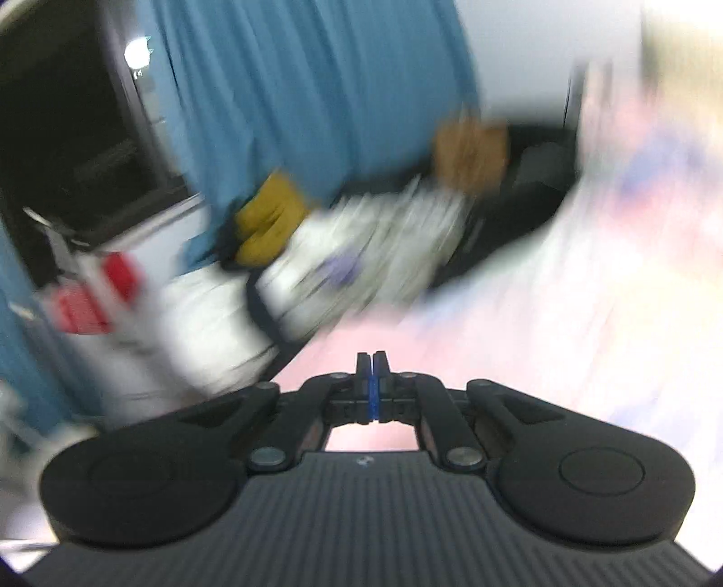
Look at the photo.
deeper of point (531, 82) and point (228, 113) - point (531, 82)
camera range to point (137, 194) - 1.24 metres
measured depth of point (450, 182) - 1.24 metres
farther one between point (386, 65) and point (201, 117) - point (386, 65)
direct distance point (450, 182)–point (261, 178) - 0.73 metres
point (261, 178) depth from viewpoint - 1.21 metres
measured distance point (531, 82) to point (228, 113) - 1.32 metres
